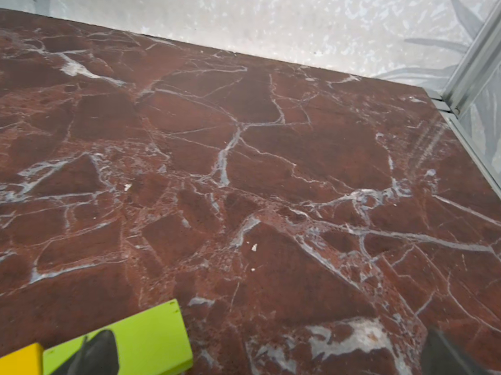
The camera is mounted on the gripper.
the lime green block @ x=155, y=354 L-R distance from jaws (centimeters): left: 5.4
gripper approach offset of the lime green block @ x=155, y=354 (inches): 1.2
